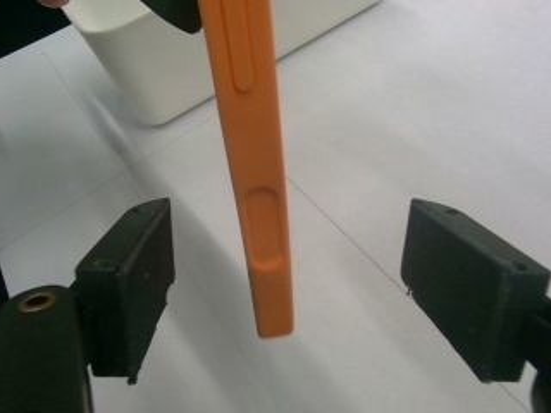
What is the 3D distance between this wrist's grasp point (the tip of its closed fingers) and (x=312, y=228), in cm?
13.0

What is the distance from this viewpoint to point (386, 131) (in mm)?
275

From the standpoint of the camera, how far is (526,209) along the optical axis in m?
0.230

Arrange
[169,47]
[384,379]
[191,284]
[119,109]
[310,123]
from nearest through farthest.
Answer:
[384,379] < [191,284] < [169,47] < [310,123] < [119,109]

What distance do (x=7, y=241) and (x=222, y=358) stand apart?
188mm

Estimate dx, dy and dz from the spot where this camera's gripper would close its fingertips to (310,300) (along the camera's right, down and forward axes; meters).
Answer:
(0.018, 0.047, 0.103)

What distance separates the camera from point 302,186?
10.18 inches

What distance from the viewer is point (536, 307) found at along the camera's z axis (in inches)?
2.82

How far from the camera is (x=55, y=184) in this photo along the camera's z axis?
28.8 centimetres

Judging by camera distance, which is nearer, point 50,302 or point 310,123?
point 50,302

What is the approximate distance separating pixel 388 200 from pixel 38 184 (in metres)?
0.267

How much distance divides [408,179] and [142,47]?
7.82 inches

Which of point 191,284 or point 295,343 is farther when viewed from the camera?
point 191,284

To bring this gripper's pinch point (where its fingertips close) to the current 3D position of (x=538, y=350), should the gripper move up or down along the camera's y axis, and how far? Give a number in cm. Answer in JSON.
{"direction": "down", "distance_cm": 1.9}

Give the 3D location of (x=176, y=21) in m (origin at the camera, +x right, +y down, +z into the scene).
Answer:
(-0.032, -0.060, 0.118)

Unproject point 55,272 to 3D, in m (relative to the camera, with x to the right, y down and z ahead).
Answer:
(-0.150, 0.045, 0.246)

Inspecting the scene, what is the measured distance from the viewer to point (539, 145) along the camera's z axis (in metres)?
0.253

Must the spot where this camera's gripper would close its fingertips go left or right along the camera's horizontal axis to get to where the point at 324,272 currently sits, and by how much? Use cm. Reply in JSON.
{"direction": "right", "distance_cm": 2.6}

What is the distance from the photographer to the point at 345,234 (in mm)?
235

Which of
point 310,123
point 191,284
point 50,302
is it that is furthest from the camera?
point 310,123

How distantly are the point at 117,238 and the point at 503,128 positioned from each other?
271 millimetres

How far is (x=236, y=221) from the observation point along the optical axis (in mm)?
250

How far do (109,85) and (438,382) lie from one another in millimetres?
349

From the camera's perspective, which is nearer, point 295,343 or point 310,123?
point 295,343

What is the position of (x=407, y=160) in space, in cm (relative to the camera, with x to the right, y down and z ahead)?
(8.9, -3.1, 25.9)

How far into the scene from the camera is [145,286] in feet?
0.260

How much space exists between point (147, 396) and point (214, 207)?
122 millimetres
